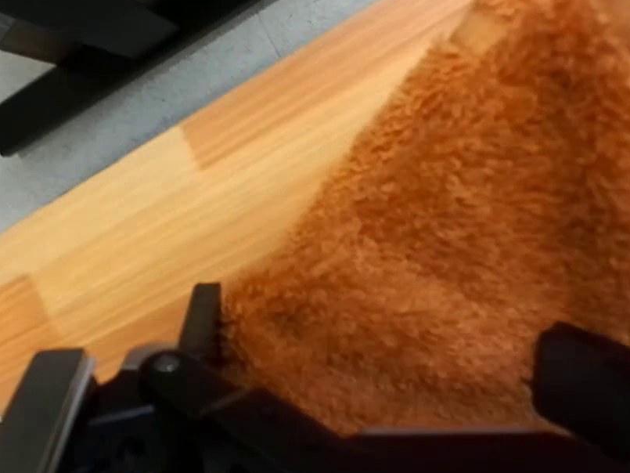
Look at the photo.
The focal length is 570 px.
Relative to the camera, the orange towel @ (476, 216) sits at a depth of 0.14 metres.
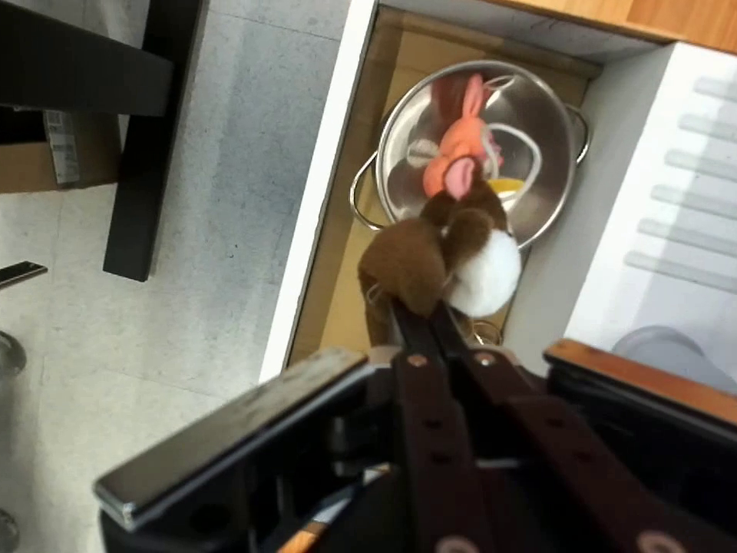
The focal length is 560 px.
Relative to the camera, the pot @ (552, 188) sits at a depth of 0.36 metres.
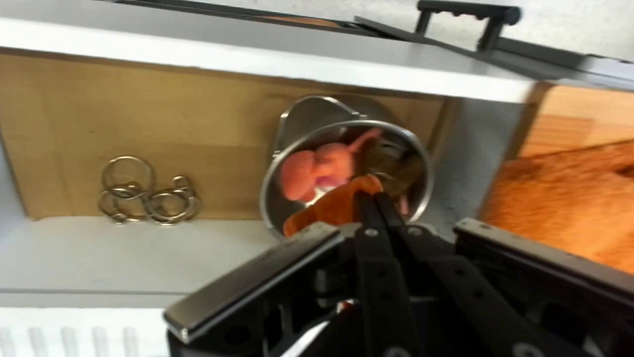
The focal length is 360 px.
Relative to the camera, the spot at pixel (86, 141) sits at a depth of 0.26 metres.
